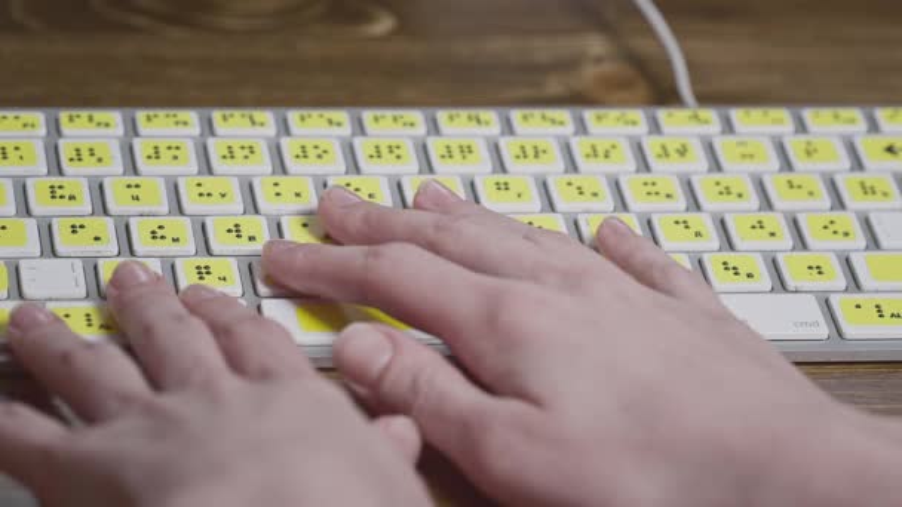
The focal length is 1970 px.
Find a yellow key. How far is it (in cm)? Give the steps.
Location: (758, 232)
Opposite edges: (727, 227), (791, 237)
Size in the image = √((791 - 727)² + (237 - 227)²) = 65 px
Real size ≈ 1.7 cm
Distance from the camera = focal length × real size / size in the image = 1970 × 1.7 / 65 = 51.5 cm
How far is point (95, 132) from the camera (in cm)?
50.5
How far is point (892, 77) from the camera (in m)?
0.60
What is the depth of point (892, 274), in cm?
49.7
